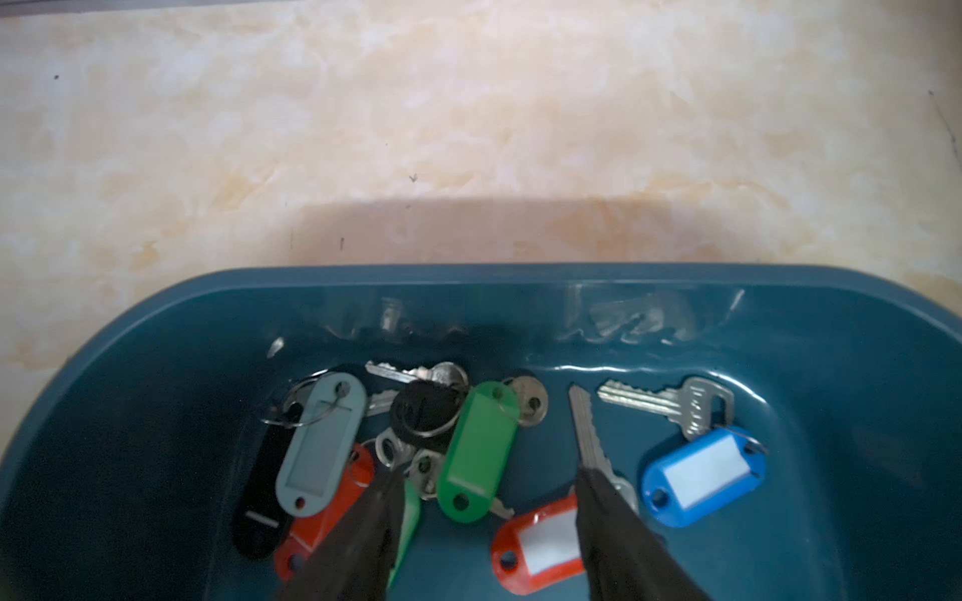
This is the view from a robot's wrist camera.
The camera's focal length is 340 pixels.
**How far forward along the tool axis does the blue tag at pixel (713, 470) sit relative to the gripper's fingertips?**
2.4 centimetres

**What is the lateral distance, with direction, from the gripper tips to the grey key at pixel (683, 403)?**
right: 8.0 centimetres

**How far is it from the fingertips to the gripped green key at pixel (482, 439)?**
3.2 centimetres

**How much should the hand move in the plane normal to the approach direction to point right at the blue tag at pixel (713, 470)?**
right: 8.6 centimetres; down: 2.4 centimetres

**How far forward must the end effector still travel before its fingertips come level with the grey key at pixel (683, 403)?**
4.2 centimetres

